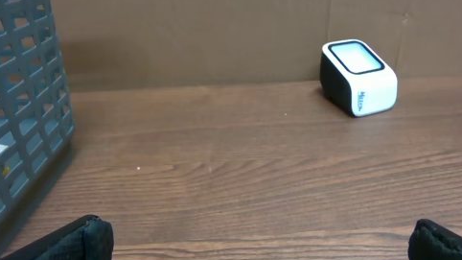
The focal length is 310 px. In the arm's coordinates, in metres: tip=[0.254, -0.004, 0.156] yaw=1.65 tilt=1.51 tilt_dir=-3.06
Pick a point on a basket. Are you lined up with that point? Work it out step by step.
Basket: pixel (11, 127)
Where the gripper would land if lowered straight down: below the image
Offset right in the image ≈ -0.224 m
Offset up in the image ≈ 0.176 m
Image right, in the arm's axes = (cos(yaw), sin(yaw)) = (cos(1.65), sin(1.65)) = (-0.079, 0.997)
Image up, in the arm's axes = (-sin(yaw), cos(yaw)) = (-0.997, -0.079)
Move = offset right × image right + offset up × image up = -0.224 × (-0.079, 0.997) + 0.176 × (-0.997, -0.079) = (-0.158, -0.237) m
Target = tip + move = (0.254, -0.004) + (-0.158, -0.237) = (0.096, -0.241) m
Length of the move = √((-0.158)² + (-0.237)²) = 0.285 m
Lined up (within 0.02 m)? 0.285 ≥ 0.02, so no
